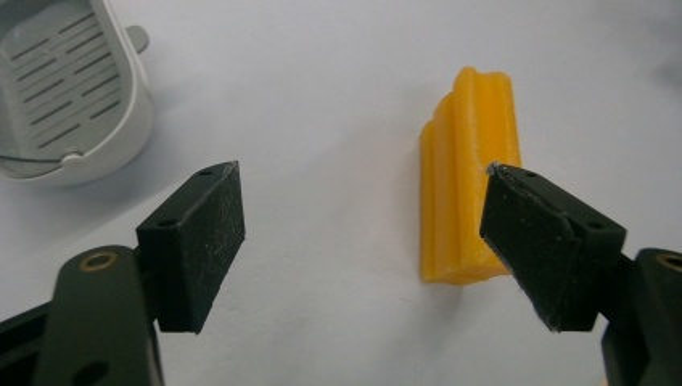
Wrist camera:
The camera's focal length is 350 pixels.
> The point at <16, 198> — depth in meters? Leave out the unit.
0.201
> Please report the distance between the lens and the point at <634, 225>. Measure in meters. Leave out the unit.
0.244
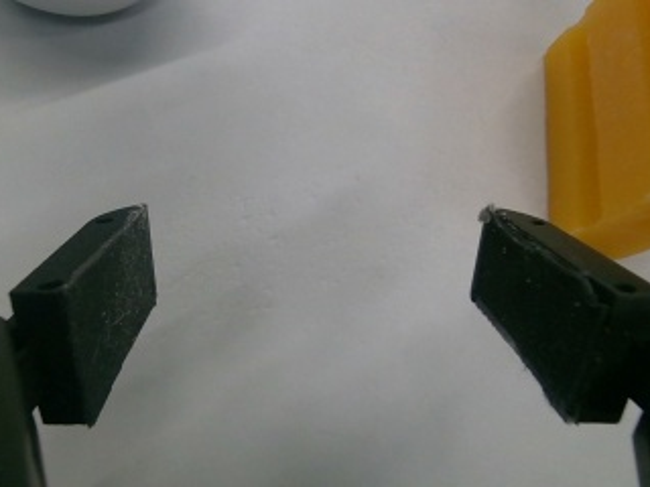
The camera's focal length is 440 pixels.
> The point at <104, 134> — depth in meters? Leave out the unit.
0.152
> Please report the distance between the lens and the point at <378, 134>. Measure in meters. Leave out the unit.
0.181
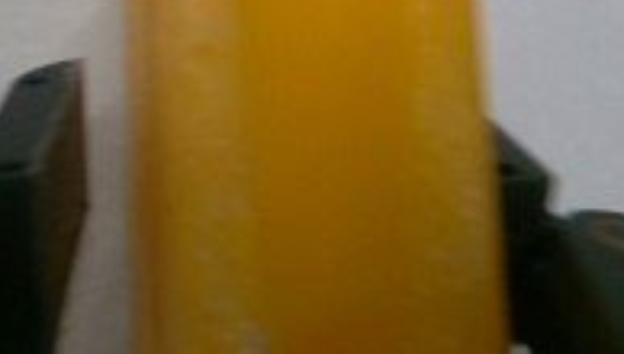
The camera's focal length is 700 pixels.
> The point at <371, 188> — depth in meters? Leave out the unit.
0.064
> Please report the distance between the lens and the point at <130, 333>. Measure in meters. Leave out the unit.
0.121
